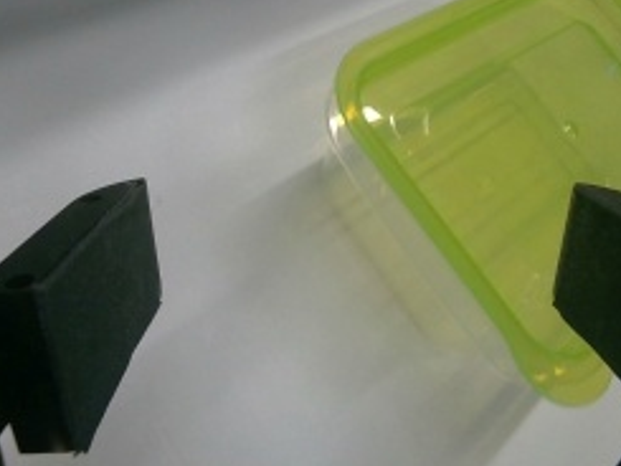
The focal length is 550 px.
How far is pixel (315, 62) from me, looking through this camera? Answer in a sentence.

The distance between the lens and pixel (315, 62) is 8.3 inches.

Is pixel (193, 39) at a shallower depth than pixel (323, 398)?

No

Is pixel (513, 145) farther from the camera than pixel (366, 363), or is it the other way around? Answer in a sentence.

Between pixel (366, 363) and pixel (513, 145), the one that lies farther from the camera is pixel (513, 145).

